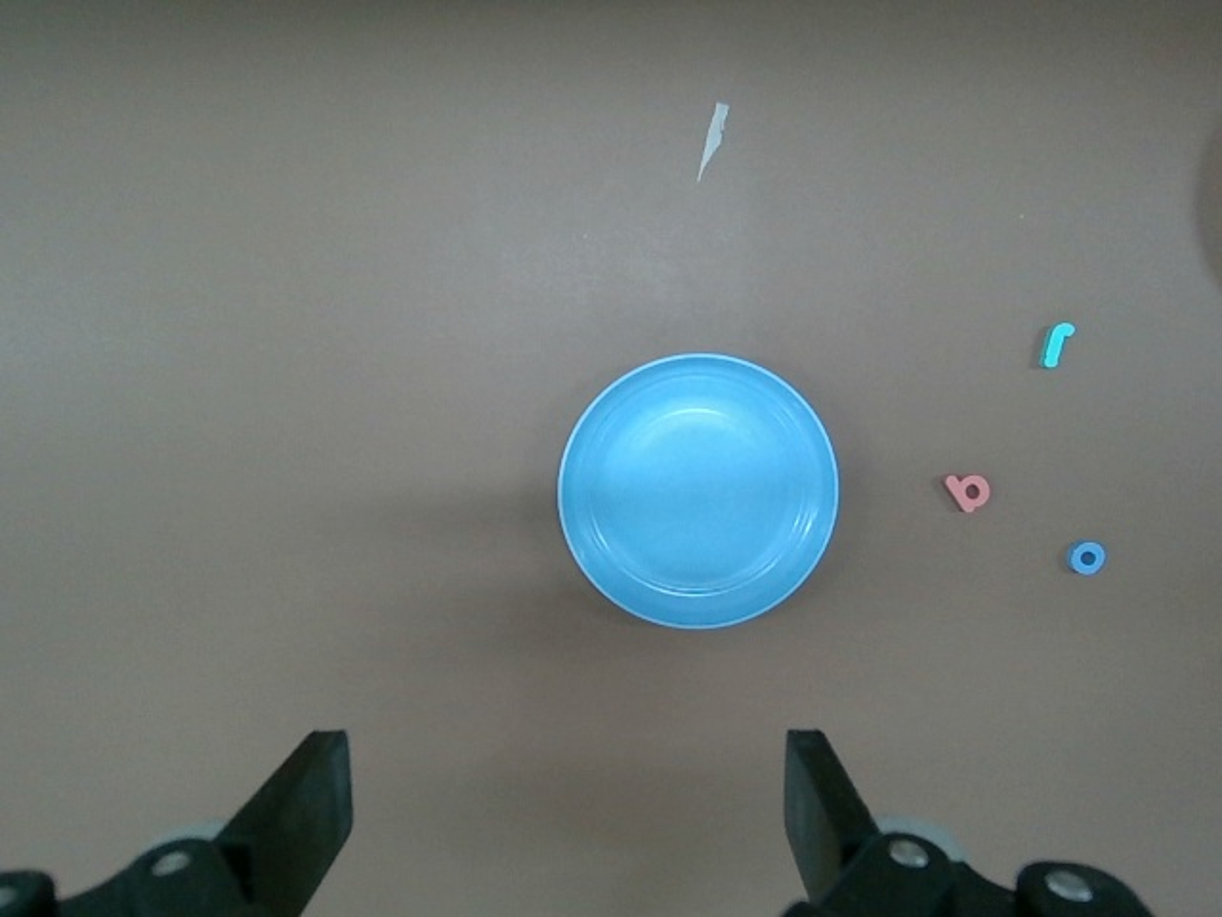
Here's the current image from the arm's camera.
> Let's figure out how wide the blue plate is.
0.197 metres
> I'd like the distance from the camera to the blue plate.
0.543 metres
